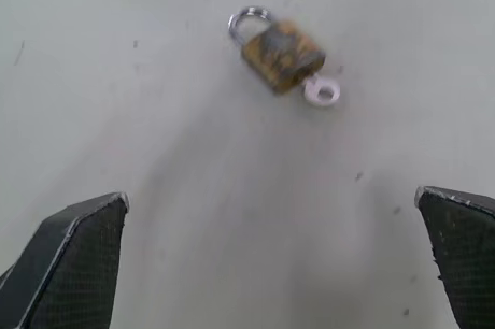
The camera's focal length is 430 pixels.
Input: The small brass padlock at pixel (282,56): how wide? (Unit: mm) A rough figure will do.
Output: 23 millimetres
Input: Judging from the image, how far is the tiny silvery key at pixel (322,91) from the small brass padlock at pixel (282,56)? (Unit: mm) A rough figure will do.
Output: 19 millimetres
